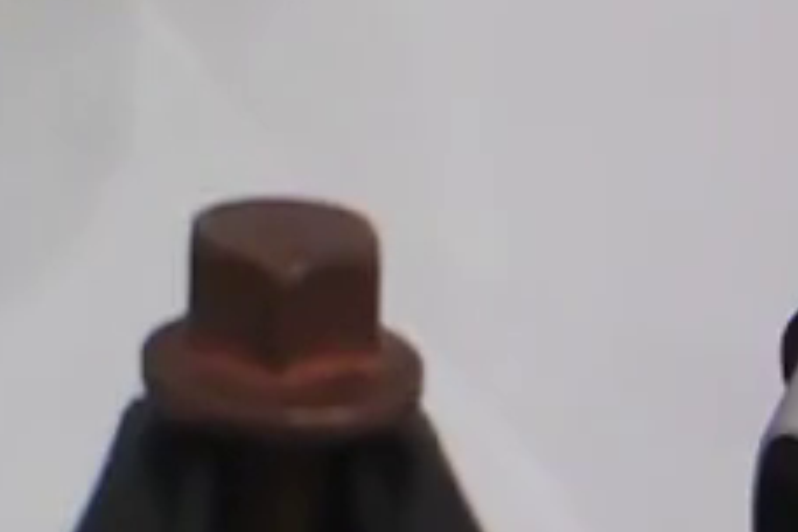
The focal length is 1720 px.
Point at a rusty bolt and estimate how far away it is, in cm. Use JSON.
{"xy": [281, 351], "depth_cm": 10.3}
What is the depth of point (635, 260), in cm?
57.2
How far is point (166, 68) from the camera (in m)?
0.681
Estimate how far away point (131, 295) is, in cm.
56.9
